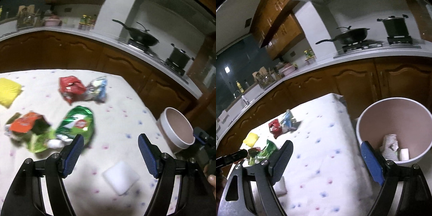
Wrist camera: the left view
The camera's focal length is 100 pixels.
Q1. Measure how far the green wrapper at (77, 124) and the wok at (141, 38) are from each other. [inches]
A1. 38.4

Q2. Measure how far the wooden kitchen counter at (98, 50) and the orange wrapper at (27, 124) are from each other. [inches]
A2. 33.0

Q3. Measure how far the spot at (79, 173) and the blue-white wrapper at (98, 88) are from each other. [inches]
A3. 8.6

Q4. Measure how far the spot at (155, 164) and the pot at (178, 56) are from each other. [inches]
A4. 41.8

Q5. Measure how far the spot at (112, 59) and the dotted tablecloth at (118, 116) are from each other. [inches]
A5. 25.7

